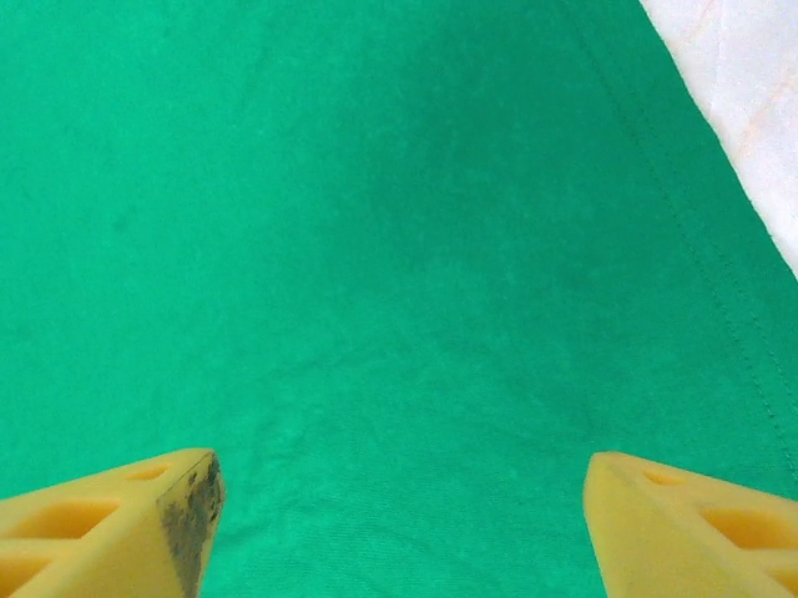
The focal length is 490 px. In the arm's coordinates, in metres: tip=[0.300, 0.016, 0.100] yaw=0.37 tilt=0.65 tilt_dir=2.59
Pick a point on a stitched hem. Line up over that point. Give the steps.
Stitched hem: at (698, 249)
Going straight down, the gripper lands at: (506, 404)
Gap right in the image ≈ 0.060 m
Gap up in the image ≈ 0.052 m
Image right, in the arm's axes = (cos(yaw), sin(yaw)) = (cos(0.37), sin(0.37)) = (0.932, 0.362)
Image up, in the arm's axes = (-sin(yaw), cos(yaw)) = (-0.362, 0.932)
Move = gap right × image right + gap up × image up = 0.060 × (0.932, 0.362) + 0.052 × (-0.362, 0.932) = (0.037, 0.070) m
New position = tip + move = (0.300, 0.016) + (0.037, 0.070) = (0.337, 0.086) m
Distance to move = √(0.037² + 0.070²) = 0.079 m
Lined up already (within 0.02 m)? 0.079 ≥ 0.02, so no
